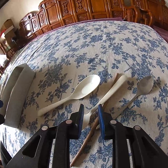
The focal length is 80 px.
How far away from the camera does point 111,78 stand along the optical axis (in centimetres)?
15.6

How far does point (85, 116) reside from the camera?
13.0cm

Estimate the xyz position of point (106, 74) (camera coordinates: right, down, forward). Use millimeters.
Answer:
(47, -20, 164)

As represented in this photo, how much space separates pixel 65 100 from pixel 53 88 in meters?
0.050

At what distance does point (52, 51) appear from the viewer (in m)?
0.288

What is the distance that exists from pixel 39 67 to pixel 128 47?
1.002 ft

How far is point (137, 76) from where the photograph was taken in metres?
0.142

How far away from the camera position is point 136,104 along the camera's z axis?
0.115 meters

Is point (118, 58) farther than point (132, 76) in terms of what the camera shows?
Yes

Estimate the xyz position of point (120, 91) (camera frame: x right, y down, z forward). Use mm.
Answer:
(68, 14, 137)

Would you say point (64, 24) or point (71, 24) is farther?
point (64, 24)

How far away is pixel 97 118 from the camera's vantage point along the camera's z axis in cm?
12.2

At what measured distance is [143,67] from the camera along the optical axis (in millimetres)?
149

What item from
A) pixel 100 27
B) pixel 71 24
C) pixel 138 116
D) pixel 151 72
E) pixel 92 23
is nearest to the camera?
pixel 138 116

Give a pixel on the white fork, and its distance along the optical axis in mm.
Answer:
[108, 94], 134 mm

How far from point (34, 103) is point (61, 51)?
7.67 inches

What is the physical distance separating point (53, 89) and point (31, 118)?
98mm

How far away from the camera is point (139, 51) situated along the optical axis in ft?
0.588
